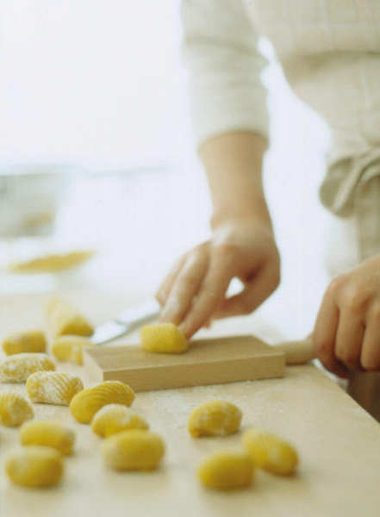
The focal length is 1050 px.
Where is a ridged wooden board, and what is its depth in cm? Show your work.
Position in the image: (187, 364)
Endpoints: (87, 368), (283, 359)
Apparent size = √((283 - 87)² + (368 - 359)²) = 196 px
True size ≈ 12.5 cm
Distance = focal length × true size / apparent size = 1050 × 12.5 / 196 = 67.0 cm
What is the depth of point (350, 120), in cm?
75.4
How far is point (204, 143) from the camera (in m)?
0.852
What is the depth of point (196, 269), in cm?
73.8
